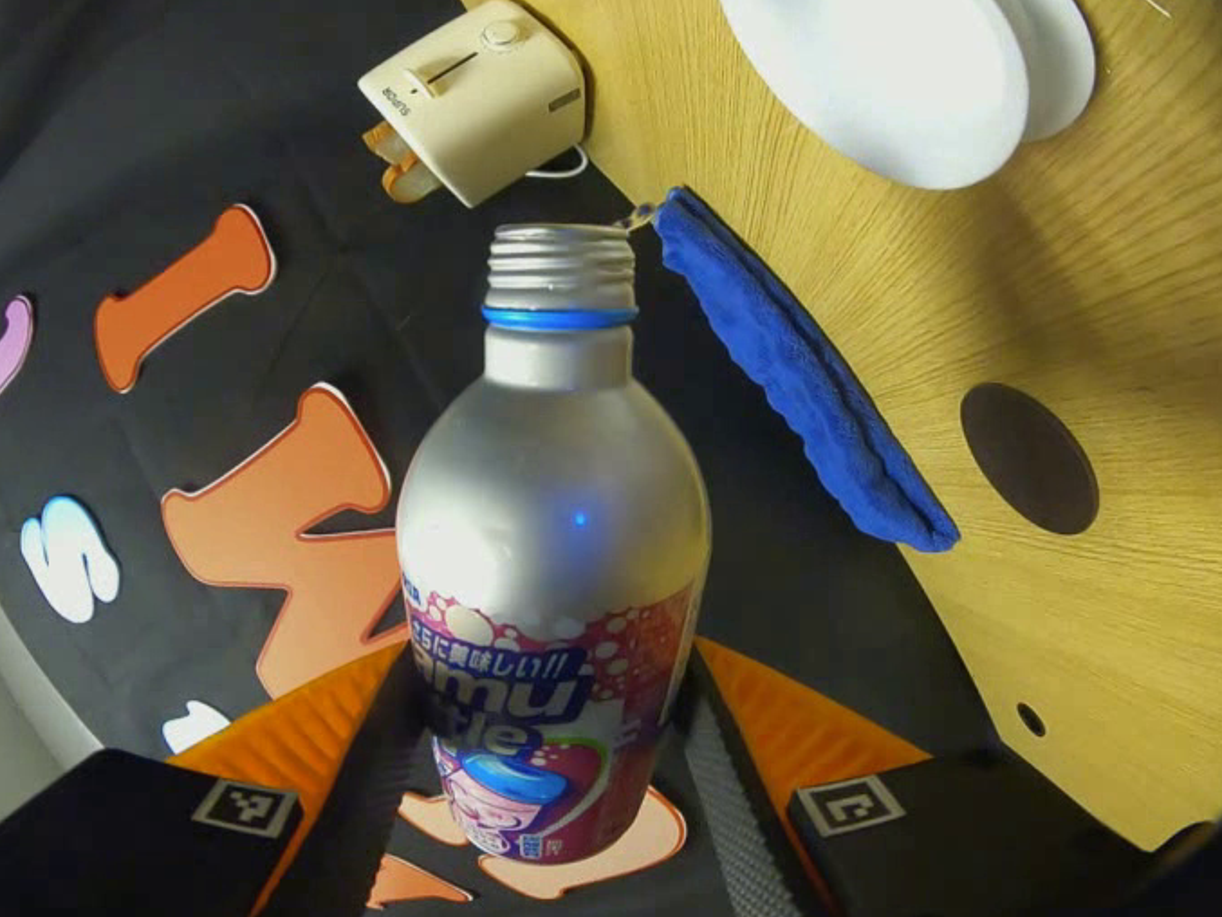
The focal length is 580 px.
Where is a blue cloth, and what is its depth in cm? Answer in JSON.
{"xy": [760, 318], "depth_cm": 37.0}
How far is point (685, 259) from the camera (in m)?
0.423
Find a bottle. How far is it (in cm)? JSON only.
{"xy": [551, 508], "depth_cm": 8.9}
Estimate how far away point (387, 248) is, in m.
0.605
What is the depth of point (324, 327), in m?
0.583
